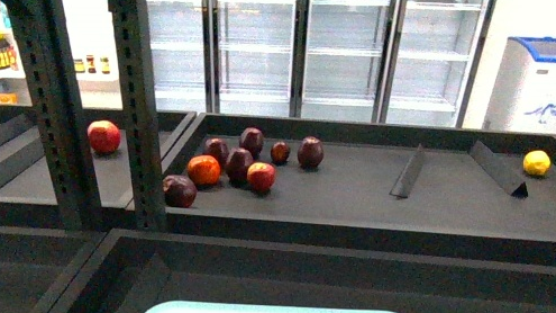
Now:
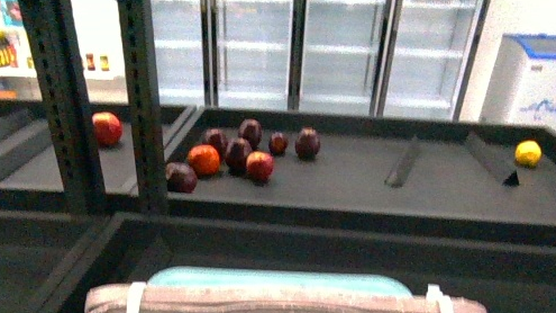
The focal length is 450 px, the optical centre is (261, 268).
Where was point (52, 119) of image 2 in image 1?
[44, 132]
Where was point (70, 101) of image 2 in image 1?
[62, 112]
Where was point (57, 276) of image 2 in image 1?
[49, 299]
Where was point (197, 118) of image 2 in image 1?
[197, 125]
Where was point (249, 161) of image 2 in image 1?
[250, 172]
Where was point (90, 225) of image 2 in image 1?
[84, 242]
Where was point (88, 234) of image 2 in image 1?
[82, 253]
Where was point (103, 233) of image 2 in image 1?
[98, 252]
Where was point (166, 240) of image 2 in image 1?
[164, 258]
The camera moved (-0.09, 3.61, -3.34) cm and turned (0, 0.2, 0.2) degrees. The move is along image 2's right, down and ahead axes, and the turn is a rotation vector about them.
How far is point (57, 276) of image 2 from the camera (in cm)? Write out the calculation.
In image 1: (49, 299)
Lens distortion: small
Corrected for the turn = (49, 299) rotated by (0, -0.2, -0.2) degrees = (47, 300)
Disparity in y = 300 - 276 = 24 px
Pixels from centre = 300 - 268 = 32 px
Depth = (focal length * move down - pixels from centre * move ahead) / disparity = (450 * 3.61 - 32 * (-3.34)) / 24 = (1624.5 - (-106.88)) / 24 = 1731.38 / 24 = 72.1 cm
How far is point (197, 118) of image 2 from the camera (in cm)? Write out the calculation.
In image 1: (197, 125)
Lens distortion: small
Corrected for the turn = (197, 125) rotated by (0, -0.2, -0.2) degrees = (195, 125)
Disparity in y = 125 - 118 = 7 px, too small to triangulate
Depth by eye ≈ 155.6 cm
